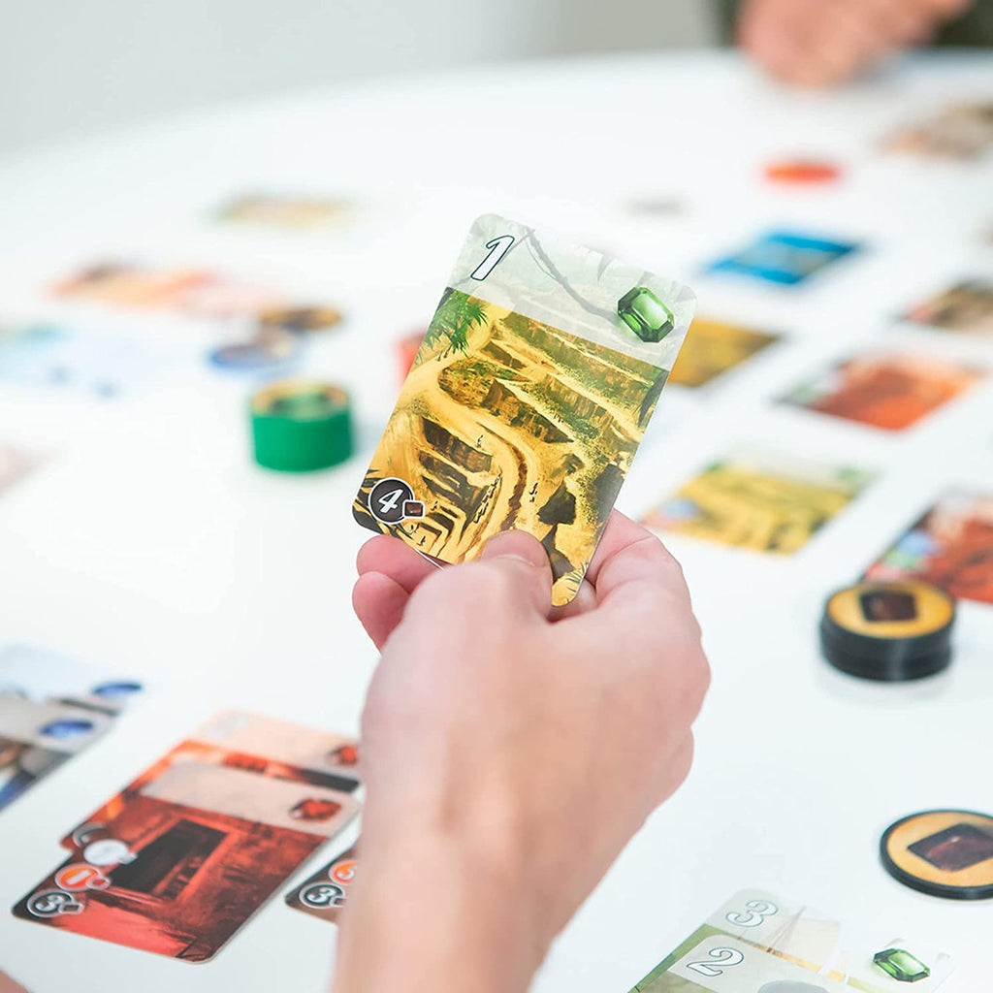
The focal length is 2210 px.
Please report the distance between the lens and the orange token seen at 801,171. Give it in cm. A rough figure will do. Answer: The orange token seen at 801,171 sits about 116 cm away.
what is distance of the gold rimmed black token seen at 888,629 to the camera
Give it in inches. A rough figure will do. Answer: That's 28 in.
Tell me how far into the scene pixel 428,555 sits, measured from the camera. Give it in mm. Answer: Around 656 mm.
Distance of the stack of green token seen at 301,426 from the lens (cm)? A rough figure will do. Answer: Estimated at 85 cm.
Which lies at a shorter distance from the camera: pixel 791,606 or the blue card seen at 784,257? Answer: That's pixel 791,606.
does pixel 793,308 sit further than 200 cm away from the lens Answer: no
